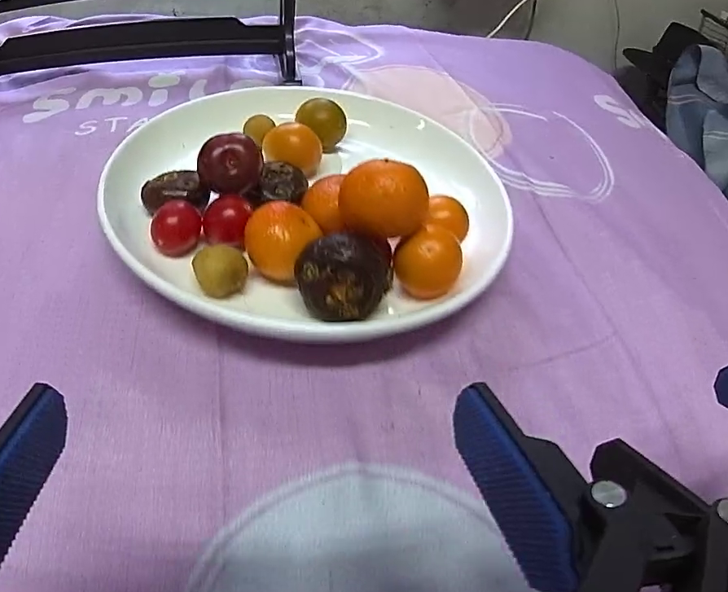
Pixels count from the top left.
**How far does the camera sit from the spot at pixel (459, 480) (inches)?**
Its depth is about 8.4 inches.

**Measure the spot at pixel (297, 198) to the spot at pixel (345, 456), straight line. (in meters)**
Roughly 0.159 meters in a straight line.

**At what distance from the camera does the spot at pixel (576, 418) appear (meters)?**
Depth: 0.246 meters.

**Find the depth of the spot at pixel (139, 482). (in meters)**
The spot at pixel (139, 482) sits about 0.186 meters away.

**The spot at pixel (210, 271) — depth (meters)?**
Roughly 0.235 meters from the viewpoint.

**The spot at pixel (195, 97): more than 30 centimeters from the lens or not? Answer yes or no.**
Yes

